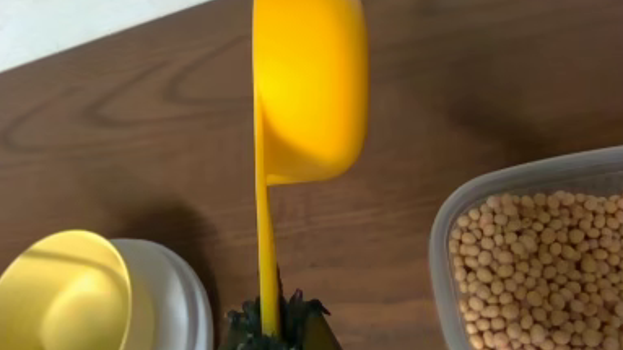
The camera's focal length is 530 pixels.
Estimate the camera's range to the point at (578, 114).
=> 36.6 cm
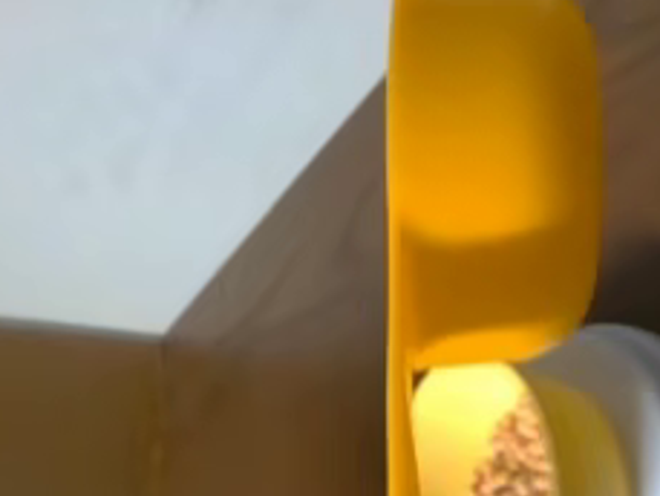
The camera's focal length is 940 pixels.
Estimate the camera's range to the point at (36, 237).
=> 91.4 cm
